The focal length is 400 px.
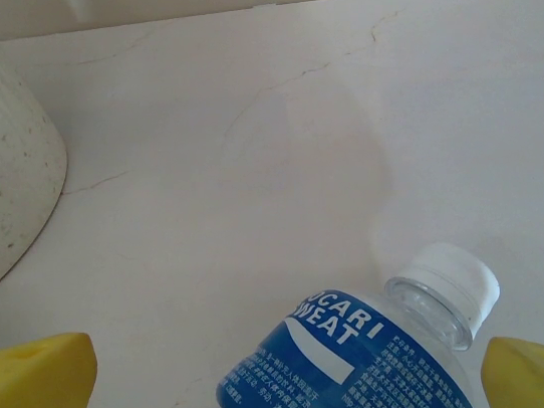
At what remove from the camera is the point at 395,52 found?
295 millimetres

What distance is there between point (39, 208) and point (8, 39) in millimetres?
361

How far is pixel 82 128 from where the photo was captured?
0.990 feet

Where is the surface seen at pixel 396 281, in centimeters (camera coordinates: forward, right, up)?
(13.2, 4.3, -2.6)

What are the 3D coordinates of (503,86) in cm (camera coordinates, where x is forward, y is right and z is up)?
(24.9, 14.9, 7.5)

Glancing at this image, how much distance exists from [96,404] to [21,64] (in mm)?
361

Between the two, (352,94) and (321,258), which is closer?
(321,258)

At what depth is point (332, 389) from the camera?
95 mm

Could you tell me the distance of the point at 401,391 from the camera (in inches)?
3.67

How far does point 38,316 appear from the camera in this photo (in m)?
0.199

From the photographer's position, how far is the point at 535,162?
0.205 m

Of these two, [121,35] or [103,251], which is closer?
[103,251]

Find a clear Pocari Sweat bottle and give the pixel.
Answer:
[366,365]

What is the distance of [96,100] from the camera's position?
1.059 ft

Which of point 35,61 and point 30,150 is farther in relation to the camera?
point 35,61

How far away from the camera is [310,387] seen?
96 millimetres

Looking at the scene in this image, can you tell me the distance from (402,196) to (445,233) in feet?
0.099

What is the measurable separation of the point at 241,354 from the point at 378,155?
0.134 m
